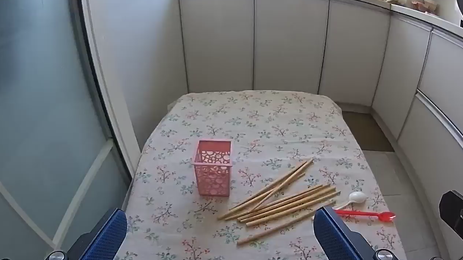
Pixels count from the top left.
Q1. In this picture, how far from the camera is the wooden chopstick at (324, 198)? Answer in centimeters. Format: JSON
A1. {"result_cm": 45.8}

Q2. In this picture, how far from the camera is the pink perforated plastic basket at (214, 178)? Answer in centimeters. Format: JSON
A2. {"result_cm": 44.7}

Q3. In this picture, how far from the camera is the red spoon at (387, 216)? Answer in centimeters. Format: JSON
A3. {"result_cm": 38.9}

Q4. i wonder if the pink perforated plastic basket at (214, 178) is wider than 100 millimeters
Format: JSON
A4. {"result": false}

